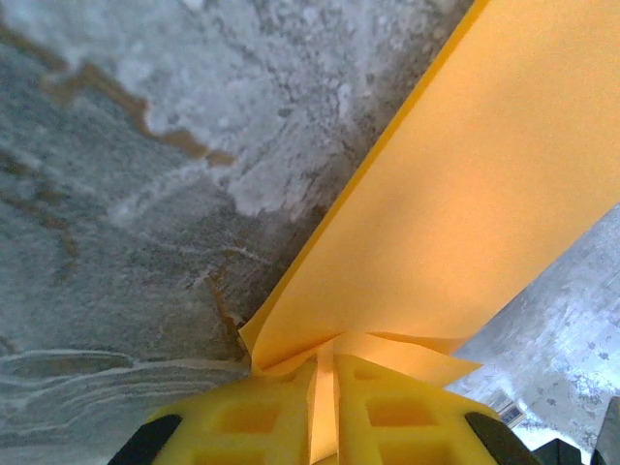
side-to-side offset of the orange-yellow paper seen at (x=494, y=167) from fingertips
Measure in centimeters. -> 3.7 centimetres to the right
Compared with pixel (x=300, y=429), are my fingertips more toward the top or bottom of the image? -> Top
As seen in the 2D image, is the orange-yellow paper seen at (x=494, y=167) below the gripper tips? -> No
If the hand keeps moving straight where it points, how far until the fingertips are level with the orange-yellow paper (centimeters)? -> Roughly 1.1 centimetres
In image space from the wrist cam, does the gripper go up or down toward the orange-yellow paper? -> Up
